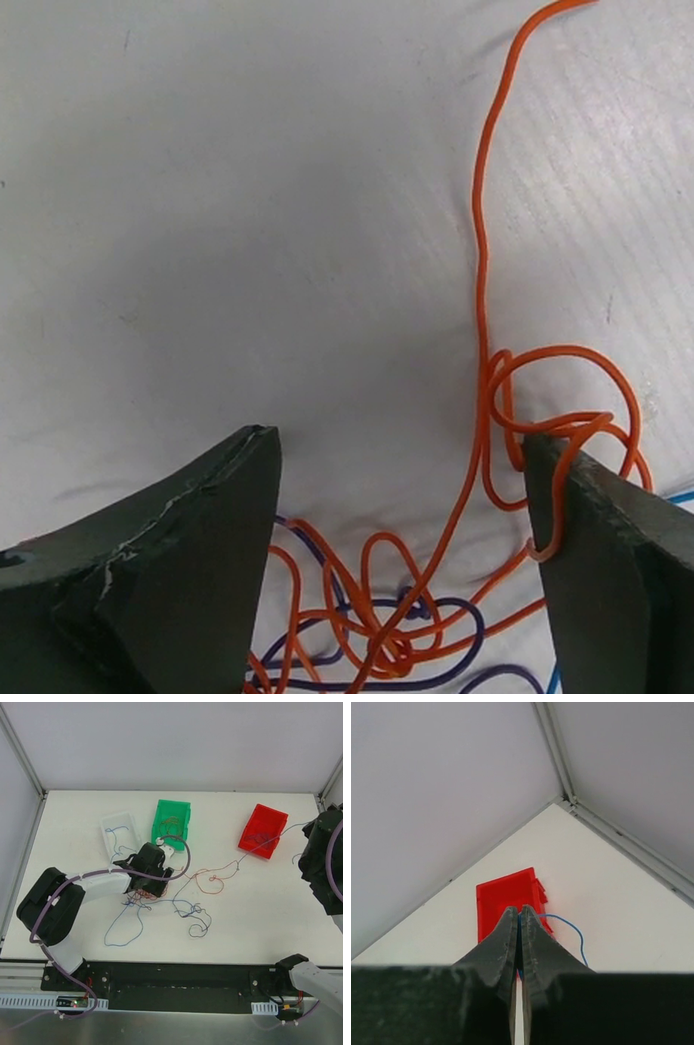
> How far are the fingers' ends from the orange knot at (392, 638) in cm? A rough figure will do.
From the end effector fingertips to the orange knot at (392, 638) it is 6 centimeters.
